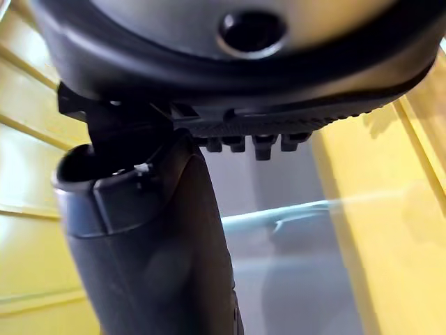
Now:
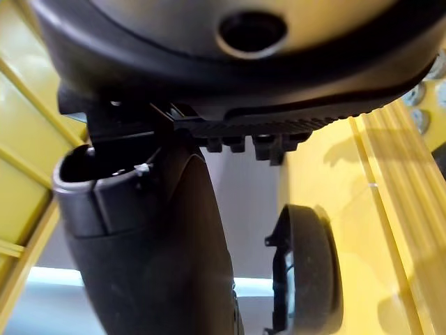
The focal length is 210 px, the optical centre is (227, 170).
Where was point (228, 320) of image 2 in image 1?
on the gripper
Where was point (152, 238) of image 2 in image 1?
on the gripper
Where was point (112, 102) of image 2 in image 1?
on the gripper
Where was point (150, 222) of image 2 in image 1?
on the gripper
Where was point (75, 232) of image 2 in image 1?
on the gripper
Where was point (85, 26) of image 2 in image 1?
on the gripper
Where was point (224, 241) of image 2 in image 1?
on the gripper
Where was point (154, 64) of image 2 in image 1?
on the gripper
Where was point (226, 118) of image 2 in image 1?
on the gripper
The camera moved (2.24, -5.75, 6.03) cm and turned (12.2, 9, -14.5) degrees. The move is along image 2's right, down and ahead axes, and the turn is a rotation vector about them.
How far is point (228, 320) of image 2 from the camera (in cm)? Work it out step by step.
In image 1: it moves with the camera, so can't triangulate
Estimated depth ≈ 8.7 cm
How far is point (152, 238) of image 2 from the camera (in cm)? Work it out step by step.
In image 1: it moves with the camera, so can't triangulate
Estimated depth ≈ 5.7 cm
